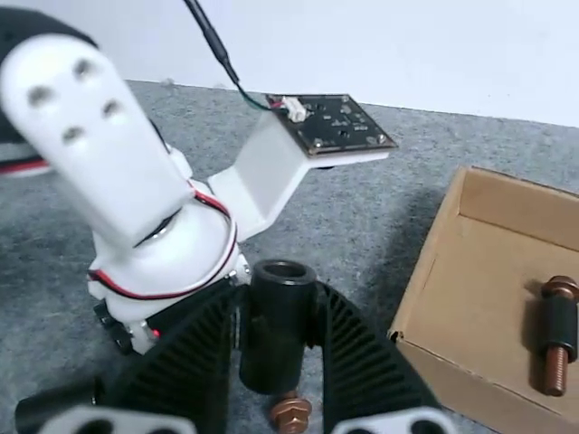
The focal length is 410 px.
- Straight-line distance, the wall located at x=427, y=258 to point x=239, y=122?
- 0.260 m
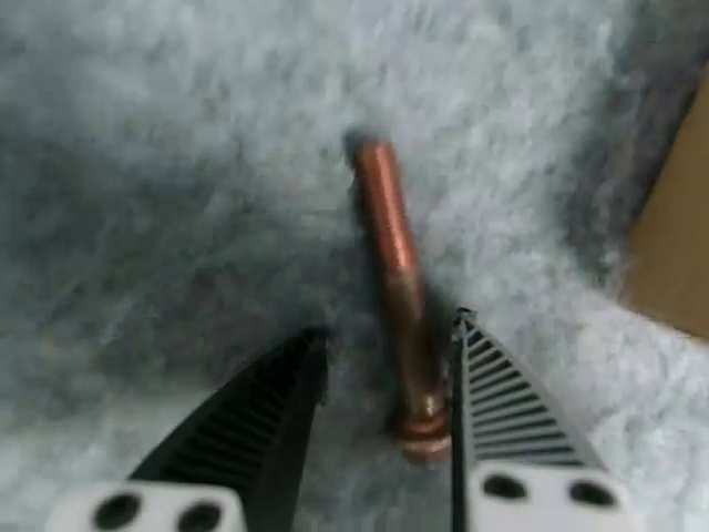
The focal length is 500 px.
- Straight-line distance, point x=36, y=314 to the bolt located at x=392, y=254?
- 0.078 m
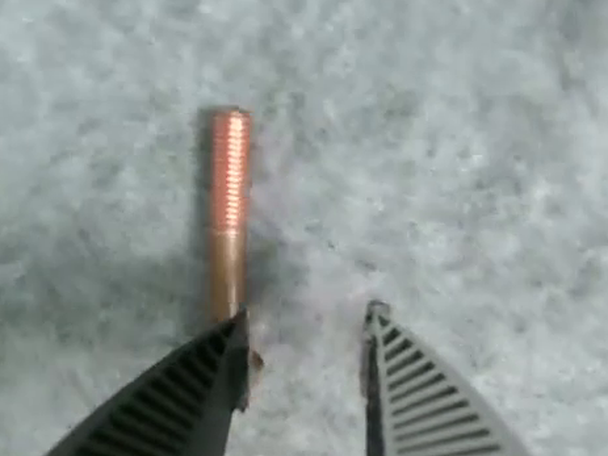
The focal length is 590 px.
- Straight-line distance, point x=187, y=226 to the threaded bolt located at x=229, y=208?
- 0.017 m
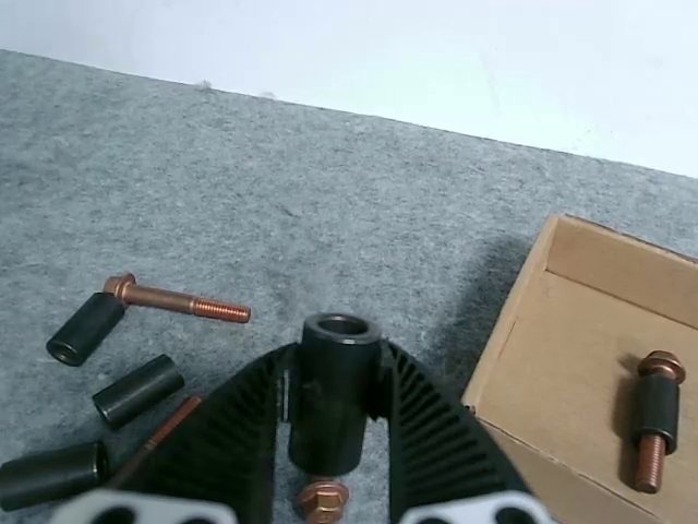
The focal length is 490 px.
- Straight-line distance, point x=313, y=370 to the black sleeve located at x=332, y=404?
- 0.009 m
